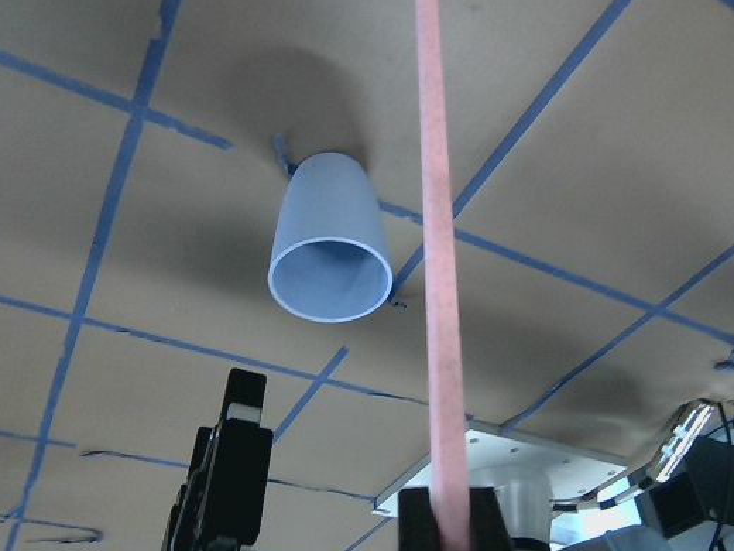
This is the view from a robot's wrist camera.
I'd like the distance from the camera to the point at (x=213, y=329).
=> I'd estimate 61.7 cm.
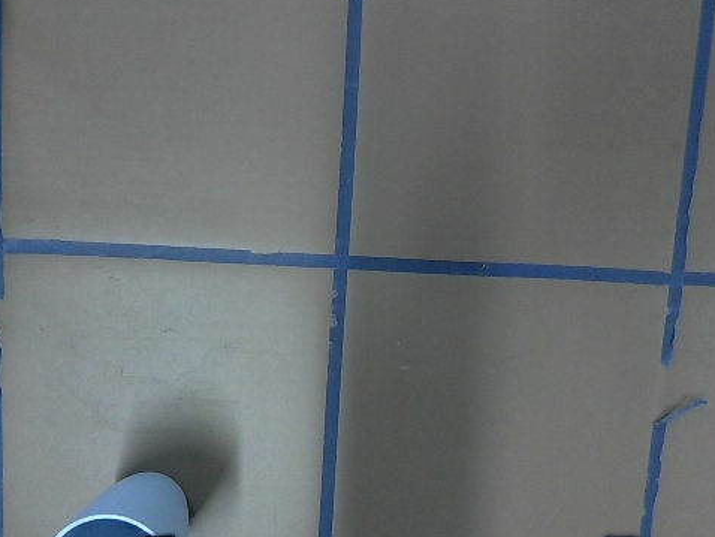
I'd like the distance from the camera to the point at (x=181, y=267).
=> I'd estimate 48.2 cm.
